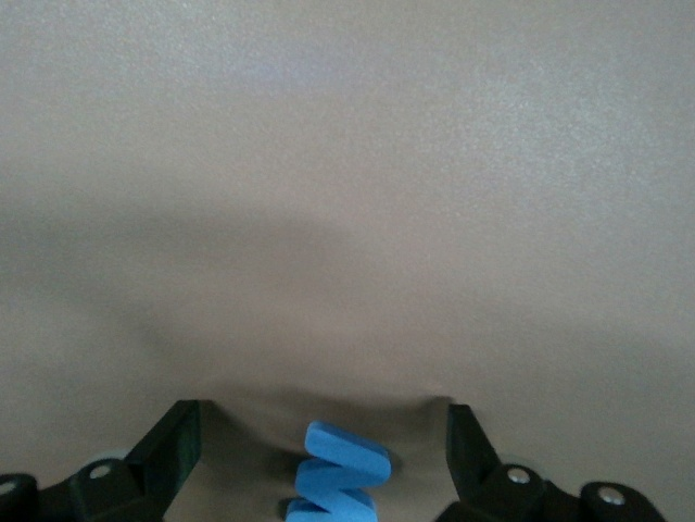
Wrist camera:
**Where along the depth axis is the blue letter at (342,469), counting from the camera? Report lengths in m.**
The depth is 0.135 metres.

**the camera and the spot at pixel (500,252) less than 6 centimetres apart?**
No

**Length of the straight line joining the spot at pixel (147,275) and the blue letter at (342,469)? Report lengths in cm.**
roughly 8.9 centimetres

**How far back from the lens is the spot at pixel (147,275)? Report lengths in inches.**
5.3 inches.

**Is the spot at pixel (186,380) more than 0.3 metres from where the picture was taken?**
No

